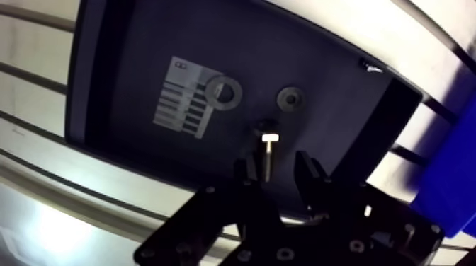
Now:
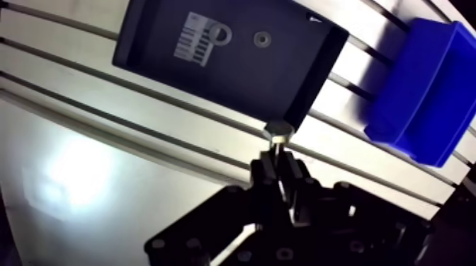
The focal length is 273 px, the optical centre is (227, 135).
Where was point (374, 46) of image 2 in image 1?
[439, 98]
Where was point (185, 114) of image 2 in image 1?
[179, 193]
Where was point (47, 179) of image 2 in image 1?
[27, 239]
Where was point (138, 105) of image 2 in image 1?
[115, 179]
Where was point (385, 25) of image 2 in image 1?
[457, 69]
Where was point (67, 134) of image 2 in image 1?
[37, 204]
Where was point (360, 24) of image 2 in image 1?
[428, 70]
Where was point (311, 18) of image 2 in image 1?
[369, 67]
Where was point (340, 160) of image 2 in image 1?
hidden
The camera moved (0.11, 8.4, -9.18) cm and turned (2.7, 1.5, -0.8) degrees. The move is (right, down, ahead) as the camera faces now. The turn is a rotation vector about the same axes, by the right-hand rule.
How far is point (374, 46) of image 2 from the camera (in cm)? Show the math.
Same point in image 1: (439, 98)
Lens distortion: too large to triangulate
Estimated depth ≈ 26.8 cm
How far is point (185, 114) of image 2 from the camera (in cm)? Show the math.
Same point in image 1: (179, 193)
Lens distortion: small
With the camera's turn undone = (179, 193) rotated by (-2.7, -1.5, 0.8) degrees = (170, 206)
Disparity in y = 206 − 114 = 92 px
Pixels from centre = 206 − 135 = 71 px
Depth = (focal length × move down − pixels from centre × move ahead) ÷ disparity = (273 × 8.4 − 71 × (-9.18)) ÷ 92 = (2293.2 − (-651.78)) ÷ 92 = 2944.98 ÷ 92 = 32.0 cm
